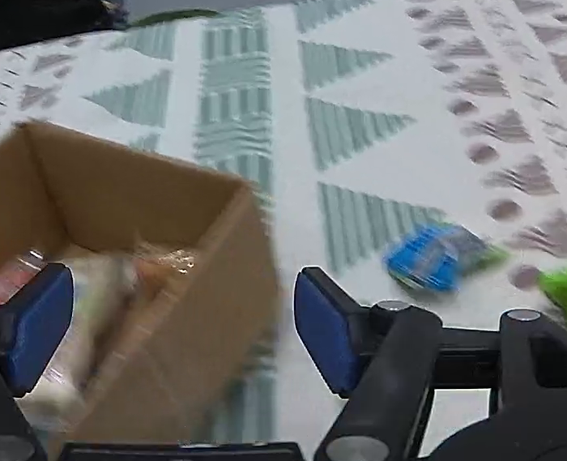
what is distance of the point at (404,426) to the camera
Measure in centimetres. about 6.8 centimetres
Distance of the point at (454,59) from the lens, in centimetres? about 43.6 centimetres
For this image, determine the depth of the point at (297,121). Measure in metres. about 0.423 metres
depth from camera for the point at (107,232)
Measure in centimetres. about 33.8 centimetres
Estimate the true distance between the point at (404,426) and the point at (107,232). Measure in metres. about 0.294 metres
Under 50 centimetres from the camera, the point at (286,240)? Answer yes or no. yes
